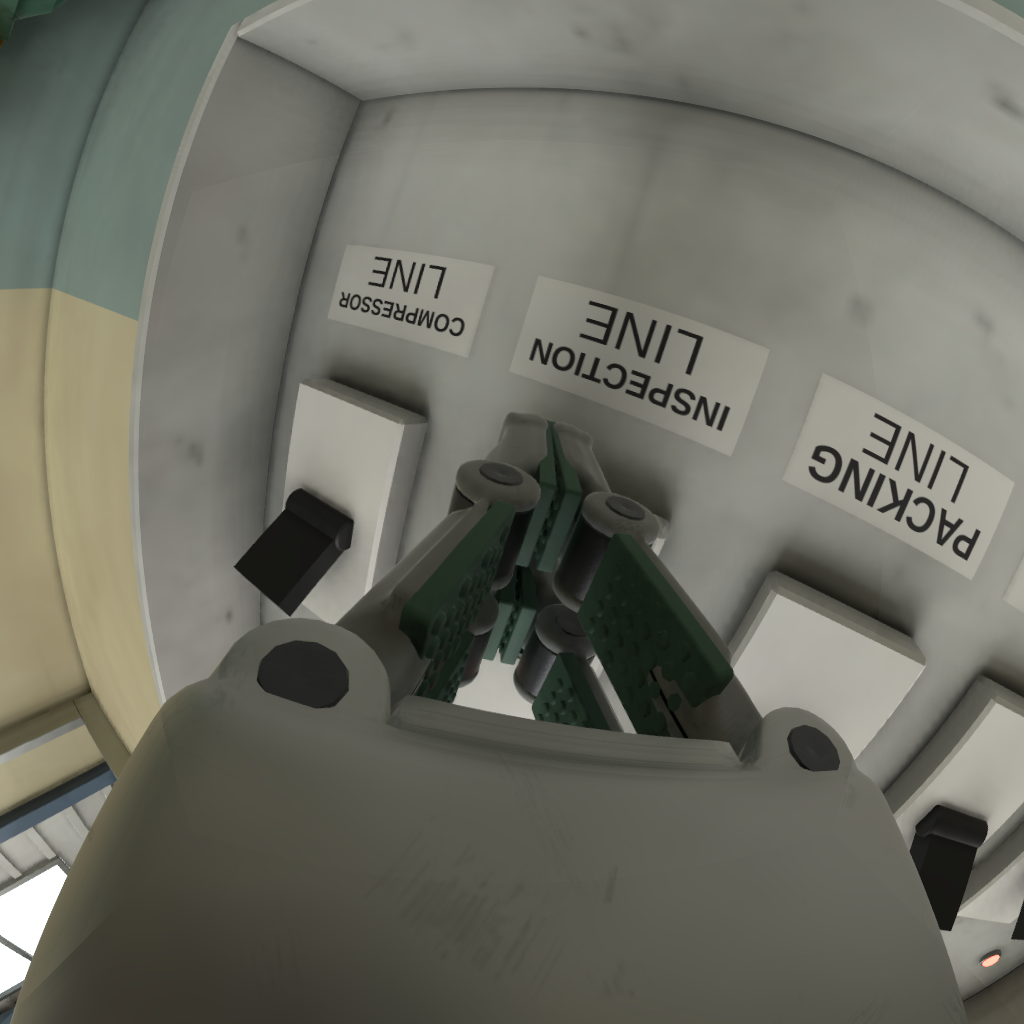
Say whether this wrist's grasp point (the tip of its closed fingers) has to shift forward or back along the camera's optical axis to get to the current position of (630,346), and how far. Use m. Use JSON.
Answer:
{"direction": "forward", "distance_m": 0.029}

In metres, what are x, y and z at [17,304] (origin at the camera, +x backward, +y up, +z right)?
(-0.670, 0.555, -1.322)

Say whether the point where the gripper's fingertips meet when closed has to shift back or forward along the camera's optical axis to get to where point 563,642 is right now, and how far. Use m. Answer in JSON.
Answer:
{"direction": "back", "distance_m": 0.033}

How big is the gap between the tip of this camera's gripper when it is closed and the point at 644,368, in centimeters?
7.5

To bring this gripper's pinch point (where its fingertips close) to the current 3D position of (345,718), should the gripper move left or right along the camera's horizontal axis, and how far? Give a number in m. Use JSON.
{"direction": "left", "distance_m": 0.017}

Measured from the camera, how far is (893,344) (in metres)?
0.12

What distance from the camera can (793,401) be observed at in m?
0.14

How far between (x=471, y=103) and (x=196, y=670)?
363 mm

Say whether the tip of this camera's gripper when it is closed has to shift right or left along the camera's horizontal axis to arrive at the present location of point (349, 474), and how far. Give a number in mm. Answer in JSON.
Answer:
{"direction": "left", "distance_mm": 76}

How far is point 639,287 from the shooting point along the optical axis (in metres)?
0.15

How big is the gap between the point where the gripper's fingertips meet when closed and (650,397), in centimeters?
7.0

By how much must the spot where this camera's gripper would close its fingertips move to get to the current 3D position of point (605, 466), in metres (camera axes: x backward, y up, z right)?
(-0.043, 0.019, 0.031)

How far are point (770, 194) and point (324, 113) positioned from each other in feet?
0.70

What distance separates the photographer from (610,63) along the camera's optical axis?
0.11 m

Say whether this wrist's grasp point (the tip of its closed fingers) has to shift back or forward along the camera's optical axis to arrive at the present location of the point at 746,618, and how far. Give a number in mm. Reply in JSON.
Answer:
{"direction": "forward", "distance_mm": 25}

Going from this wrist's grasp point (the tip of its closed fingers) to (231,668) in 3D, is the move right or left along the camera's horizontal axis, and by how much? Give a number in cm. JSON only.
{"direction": "left", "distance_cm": 2.8}

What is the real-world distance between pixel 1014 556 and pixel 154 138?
3.178 feet

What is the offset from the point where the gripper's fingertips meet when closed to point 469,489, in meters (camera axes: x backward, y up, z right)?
(0.048, 0.006, -0.011)

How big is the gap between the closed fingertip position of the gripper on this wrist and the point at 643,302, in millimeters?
92

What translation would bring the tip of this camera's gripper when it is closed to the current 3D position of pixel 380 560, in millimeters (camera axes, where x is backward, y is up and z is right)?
(-83, -20, -64)
